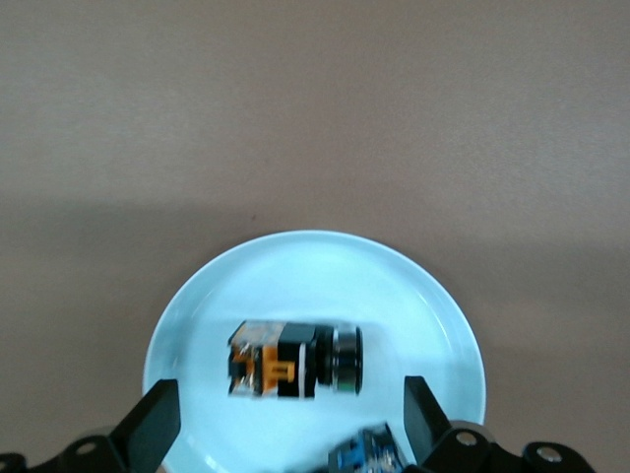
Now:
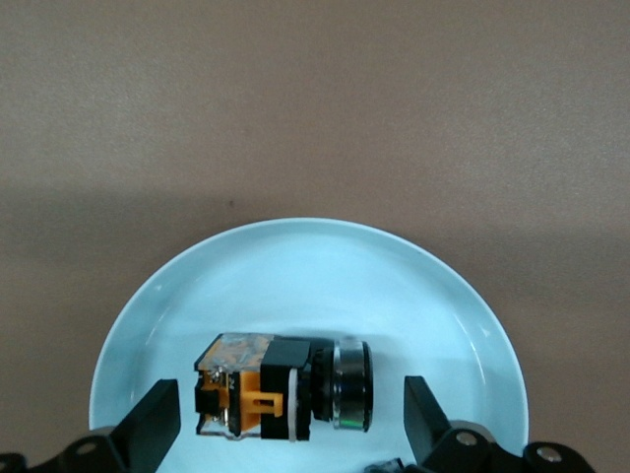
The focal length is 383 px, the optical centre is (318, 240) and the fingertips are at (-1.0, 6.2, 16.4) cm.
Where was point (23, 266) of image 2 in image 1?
[88, 266]
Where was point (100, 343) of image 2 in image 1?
[151, 327]
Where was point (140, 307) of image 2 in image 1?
[183, 300]
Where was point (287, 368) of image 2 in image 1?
[298, 343]
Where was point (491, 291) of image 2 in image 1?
[458, 287]
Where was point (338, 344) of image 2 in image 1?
[336, 328]
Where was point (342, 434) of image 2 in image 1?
[339, 395]
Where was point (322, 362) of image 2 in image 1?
[324, 341]
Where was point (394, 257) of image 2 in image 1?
[382, 261]
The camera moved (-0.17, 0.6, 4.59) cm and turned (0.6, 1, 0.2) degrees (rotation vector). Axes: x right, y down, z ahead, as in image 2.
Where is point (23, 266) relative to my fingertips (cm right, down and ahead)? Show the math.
Same point in image 1: (88, 266)
Lens distortion: small
With the camera's turn undone = (88, 266) rotated by (-0.6, -1, -0.2) degrees = (79, 271)
Shift in x = 79 - 23 = 56 px
Pixels from centre = 79 - 318 = -239 px
Depth = (focal length * move right - pixels from centre * move ahead) / shift = (383 * (-0.17) - (-239) * 4.59) / 56 = (-65.11 - (-1097.01)) / 56 = 1031.9 / 56 = 18.4 cm
Right of the camera ~ -14.4 cm
Down from the camera ~ 1.2 cm
From the fingertips = (right, down, depth) - fingertips = (-14.4, 1.2, 18.4) - (-1.0, 6.2, 16.4) = (-13.4, -5.0, 2.0) cm
Between the fingers? no
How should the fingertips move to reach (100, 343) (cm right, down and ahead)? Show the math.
Same point in image 1: (151, 327)
Lens distortion: small
With the camera's turn undone = (151, 327) rotated by (-0.6, -1, -0.2) degrees = (143, 333)
Shift in x = 143 - 100 = 43 px
Pixels from centre = 143 - 318 = -175 px
Depth = (focal length * move right - pixels from centre * move ahead) / shift = (383 * (-0.17) - (-175) * 4.59) / 43 = (-65.11 - (-803.25)) / 43 = 738.14 / 43 = 17.2 cm
Right of the camera = (x - centre x) * depth / focal length = (100 - 318) * 17.2 / 383 = -9.8 cm
Down from the camera = (y - centre y) * depth / focal length = (343 - 240) * 17.2 / 383 = 4.6 cm
From the fingertips = (right, down, depth) - fingertips = (-9.8, 4.6, 17.2) - (-1.0, 6.2, 16.4) = (-8.8, -1.6, 0.8) cm
Between the fingers? no
